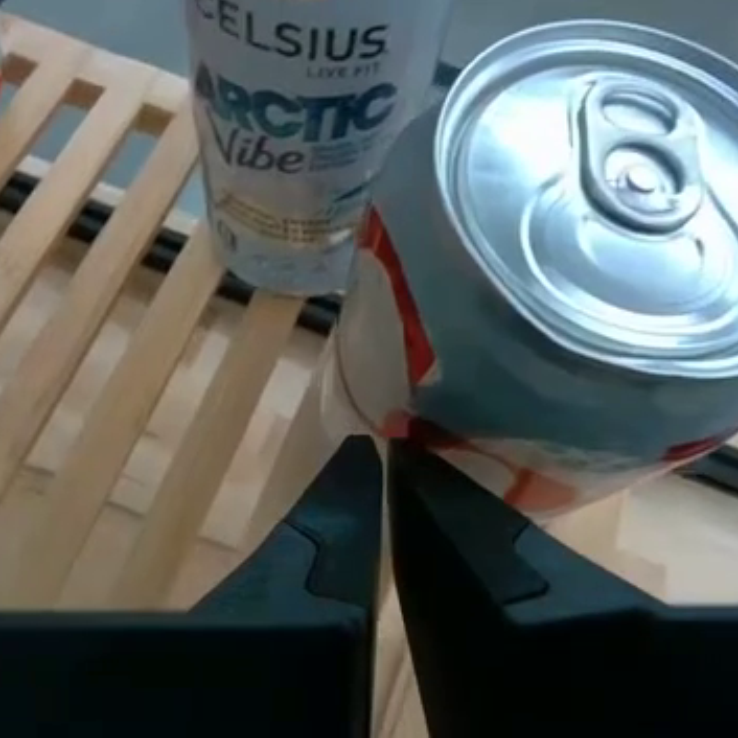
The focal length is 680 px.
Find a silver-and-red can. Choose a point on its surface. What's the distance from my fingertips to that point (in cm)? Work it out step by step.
Where the fingertips would meet: pixel (399, 471), depth ≈ 10.9 cm
Silver-and-red can: pixel (611, 300), depth ≈ 8.7 cm
Ahead = object depth − fingertip depth = 8.7 − 10.9 = -2.2 cm
Right of the fingertips ≈ 2.5 cm
Down from the fingertips ≈ -2.6 cm
Total distance = √(ahead² + right² + down²) = √((-2.2)² + 2.5² + (-2.6)²) = 4.2 cm
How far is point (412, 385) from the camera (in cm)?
10.4
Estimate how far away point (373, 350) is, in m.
0.112
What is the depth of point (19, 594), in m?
0.175
